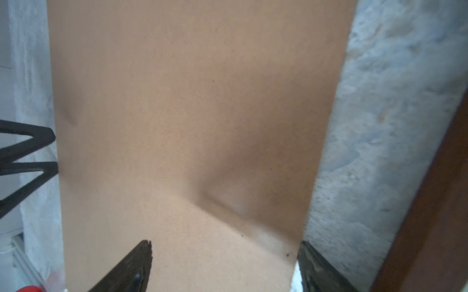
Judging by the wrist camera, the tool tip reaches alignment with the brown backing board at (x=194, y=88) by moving up.
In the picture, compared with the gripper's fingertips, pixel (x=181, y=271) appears lower.
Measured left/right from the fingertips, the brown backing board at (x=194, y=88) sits 21 mm to the left.
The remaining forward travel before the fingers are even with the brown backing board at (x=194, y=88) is 63 mm.
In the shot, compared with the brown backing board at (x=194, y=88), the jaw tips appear lower.
